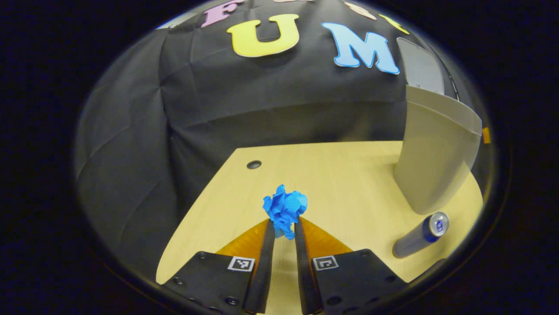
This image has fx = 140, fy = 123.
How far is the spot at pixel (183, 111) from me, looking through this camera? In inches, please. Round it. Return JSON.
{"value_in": 31}

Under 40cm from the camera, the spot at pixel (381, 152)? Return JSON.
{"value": false}

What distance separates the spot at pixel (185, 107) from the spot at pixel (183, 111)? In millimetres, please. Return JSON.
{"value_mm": 41}

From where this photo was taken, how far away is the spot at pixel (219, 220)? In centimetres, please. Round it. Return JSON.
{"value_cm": 39}

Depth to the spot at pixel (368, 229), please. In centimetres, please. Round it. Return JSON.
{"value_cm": 28}

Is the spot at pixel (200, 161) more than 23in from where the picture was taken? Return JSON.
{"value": true}

